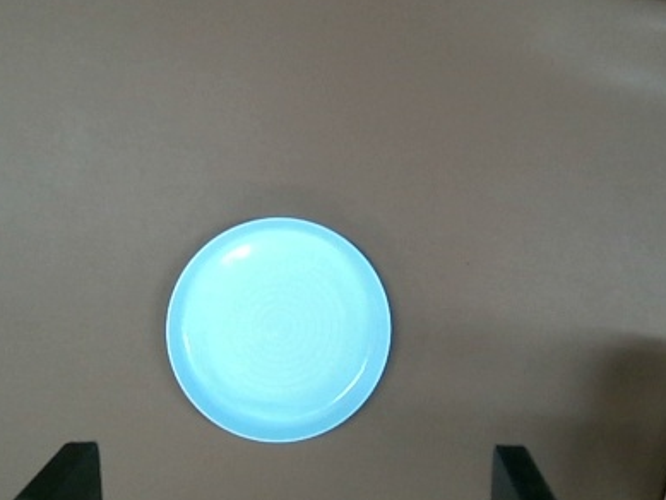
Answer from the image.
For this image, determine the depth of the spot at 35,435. 56.0 centimetres
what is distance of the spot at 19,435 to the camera 55.9 centimetres
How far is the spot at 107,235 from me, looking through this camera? 56.5 centimetres
